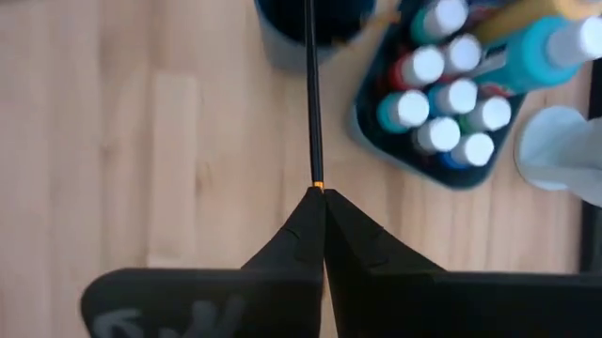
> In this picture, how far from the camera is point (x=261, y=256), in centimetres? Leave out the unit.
6.2
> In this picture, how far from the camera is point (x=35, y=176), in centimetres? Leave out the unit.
29.0
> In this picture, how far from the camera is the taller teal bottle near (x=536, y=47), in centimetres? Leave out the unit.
20.8
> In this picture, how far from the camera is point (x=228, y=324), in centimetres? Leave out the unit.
3.7
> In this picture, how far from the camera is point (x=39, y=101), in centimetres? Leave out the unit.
28.8
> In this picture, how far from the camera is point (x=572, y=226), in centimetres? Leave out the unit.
38.6
